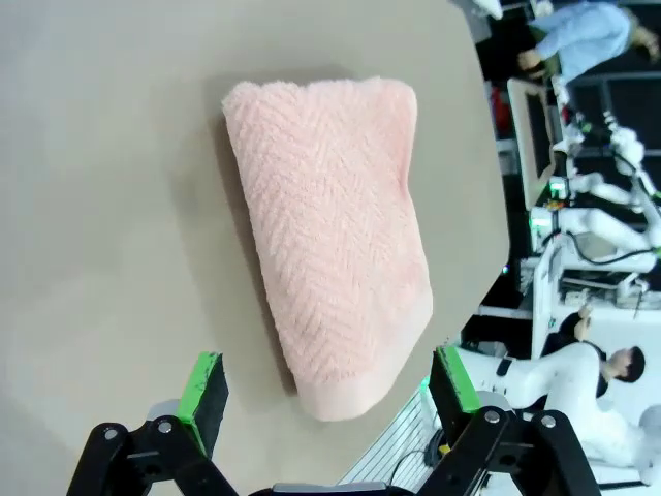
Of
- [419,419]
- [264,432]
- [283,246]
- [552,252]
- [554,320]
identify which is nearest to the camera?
[283,246]

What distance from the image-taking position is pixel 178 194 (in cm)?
24.3

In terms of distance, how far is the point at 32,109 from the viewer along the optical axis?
16.1 cm

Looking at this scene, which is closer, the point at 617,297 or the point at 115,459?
the point at 115,459

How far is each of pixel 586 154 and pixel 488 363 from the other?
399.3cm

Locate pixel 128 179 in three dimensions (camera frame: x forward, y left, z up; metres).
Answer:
(0.215, 0.129, 0.048)

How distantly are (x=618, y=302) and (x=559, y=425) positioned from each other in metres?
4.96

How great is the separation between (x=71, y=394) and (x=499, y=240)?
812mm

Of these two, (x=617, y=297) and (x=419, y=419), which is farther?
(x=617, y=297)

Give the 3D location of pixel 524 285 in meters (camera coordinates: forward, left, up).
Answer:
(1.807, -1.037, -0.169)

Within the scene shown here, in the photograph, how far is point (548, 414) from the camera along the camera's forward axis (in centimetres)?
9.2

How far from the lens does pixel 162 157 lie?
23.2 cm

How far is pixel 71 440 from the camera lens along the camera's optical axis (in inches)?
7.00

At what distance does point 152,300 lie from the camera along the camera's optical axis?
0.751ft

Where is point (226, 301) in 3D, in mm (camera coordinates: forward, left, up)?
(273, 77, -36)

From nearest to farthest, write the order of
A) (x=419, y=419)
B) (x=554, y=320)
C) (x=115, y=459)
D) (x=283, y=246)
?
1. (x=115, y=459)
2. (x=283, y=246)
3. (x=419, y=419)
4. (x=554, y=320)

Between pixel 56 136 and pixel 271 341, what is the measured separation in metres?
0.23

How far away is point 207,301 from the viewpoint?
26.1 cm

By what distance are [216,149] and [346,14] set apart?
25.1 cm

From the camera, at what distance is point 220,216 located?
0.27m

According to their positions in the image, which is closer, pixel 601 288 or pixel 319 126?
pixel 319 126

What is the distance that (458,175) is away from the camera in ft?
1.95

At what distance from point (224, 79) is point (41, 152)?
0.15 meters
